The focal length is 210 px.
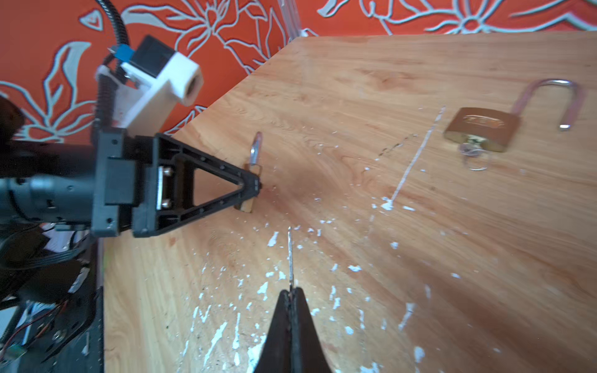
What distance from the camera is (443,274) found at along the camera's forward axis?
0.181 meters

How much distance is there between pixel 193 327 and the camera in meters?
0.233

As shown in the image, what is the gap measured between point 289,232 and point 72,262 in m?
0.372

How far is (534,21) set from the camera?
33.3 centimetres

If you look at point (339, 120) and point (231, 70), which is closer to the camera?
point (339, 120)

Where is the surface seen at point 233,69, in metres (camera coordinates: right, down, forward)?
(-0.183, -0.330, 0.670)

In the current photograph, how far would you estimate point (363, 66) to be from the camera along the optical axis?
1.443 ft

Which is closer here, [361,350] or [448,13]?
[361,350]

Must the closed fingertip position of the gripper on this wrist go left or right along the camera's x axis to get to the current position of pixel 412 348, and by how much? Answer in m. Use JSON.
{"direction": "right", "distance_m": 0.094}

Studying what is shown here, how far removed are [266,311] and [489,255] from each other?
0.207 meters

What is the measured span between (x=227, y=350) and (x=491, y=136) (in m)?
0.346

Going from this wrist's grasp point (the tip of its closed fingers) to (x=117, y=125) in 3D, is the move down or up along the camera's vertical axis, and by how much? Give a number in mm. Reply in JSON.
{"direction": "up", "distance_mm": 88}

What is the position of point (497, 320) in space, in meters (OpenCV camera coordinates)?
(0.151, 0.097, 0.154)

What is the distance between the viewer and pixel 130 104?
0.166 meters

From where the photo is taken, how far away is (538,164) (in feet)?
0.678

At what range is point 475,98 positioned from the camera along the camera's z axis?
0.930ft

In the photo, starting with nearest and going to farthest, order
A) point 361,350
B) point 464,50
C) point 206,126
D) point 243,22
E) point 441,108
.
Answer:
point 361,350, point 441,108, point 464,50, point 206,126, point 243,22

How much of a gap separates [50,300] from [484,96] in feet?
2.171

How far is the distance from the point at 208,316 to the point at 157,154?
0.184 meters

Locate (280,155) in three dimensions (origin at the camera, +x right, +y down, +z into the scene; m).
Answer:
(-0.018, -0.040, 0.361)

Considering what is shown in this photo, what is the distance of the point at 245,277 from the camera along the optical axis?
0.246 meters

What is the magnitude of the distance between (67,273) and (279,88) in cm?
51.0

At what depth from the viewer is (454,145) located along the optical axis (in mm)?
252

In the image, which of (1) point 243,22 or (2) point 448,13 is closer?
(2) point 448,13

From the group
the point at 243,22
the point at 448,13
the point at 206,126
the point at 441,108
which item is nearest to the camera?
the point at 441,108

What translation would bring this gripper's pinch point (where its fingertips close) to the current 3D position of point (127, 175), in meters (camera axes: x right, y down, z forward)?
(-0.102, -0.053, 0.037)

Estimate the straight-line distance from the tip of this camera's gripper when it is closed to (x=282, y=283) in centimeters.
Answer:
14.3
